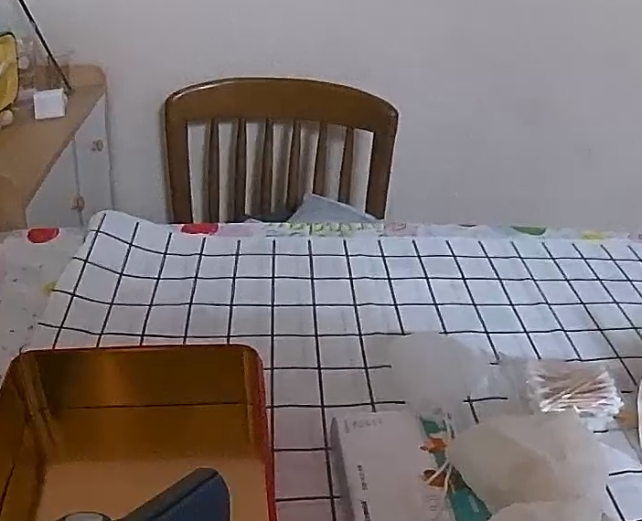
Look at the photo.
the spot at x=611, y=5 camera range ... 133 cm
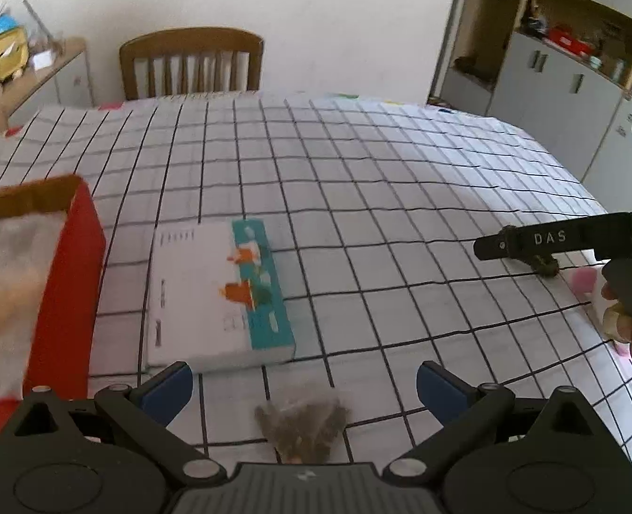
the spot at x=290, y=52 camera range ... 106 cm
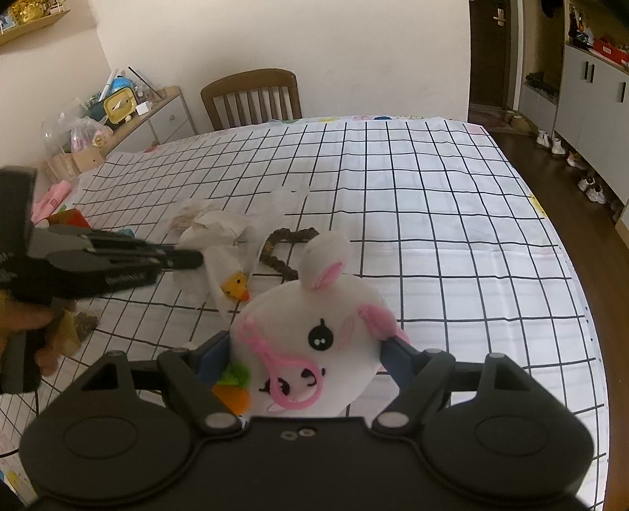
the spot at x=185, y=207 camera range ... 38 cm
